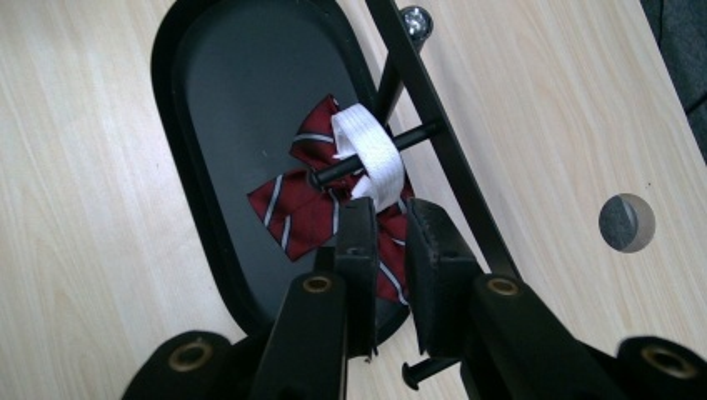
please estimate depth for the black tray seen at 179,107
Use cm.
From where the picture was taken, the black tray seen at 179,107 is about 28.5 cm away.
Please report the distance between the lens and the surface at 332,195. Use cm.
The surface at 332,195 appears at a camera distance of 27.3 cm.
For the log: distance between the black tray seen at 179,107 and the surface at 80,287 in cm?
The distance of the black tray seen at 179,107 from the surface at 80,287 is about 15.9 cm.
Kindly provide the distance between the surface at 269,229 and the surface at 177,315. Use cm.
Measured in 3D, the distance from the surface at 269,229 to the surface at 177,315 is 9.9 cm.
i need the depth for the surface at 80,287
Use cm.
The z-distance from the camera to the surface at 80,287 is 27.8 cm.
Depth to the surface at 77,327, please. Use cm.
The distance between the camera and the surface at 77,327 comes out to 27.6 cm.
